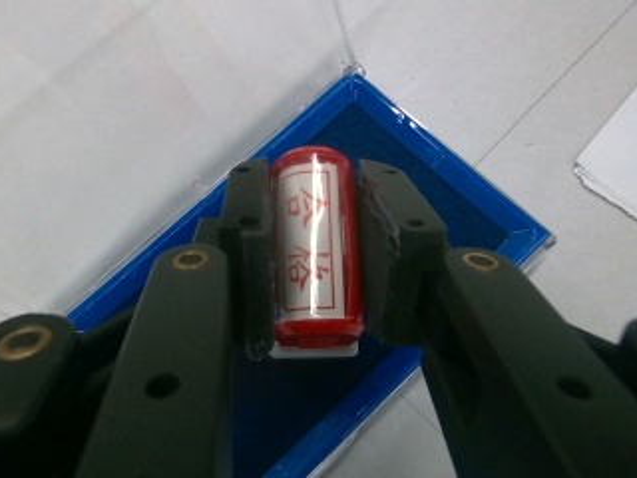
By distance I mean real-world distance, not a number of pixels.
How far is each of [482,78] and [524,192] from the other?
0.047 metres

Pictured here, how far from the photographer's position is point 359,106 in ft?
0.488

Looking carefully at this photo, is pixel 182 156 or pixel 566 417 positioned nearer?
pixel 566 417

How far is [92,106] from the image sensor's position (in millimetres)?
169

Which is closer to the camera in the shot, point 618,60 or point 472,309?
point 472,309

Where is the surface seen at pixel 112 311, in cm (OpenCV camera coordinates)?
(-6.5, 2.3, 13.1)

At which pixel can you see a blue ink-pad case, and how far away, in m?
(458, 200), 0.138 m

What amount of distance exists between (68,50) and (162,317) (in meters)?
0.171

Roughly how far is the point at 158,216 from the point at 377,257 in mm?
95

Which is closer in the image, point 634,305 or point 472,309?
point 472,309

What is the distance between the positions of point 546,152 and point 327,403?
0.114m

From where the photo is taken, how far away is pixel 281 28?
0.177 metres

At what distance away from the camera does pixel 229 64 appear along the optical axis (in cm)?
17.3

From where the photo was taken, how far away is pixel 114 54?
0.176 m

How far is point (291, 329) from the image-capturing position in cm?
9.9

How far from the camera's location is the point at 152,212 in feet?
0.511

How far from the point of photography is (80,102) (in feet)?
0.558

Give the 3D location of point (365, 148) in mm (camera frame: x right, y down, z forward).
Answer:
(15, -30, 145)

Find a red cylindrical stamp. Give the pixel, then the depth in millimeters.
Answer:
(315, 247), 102 millimeters
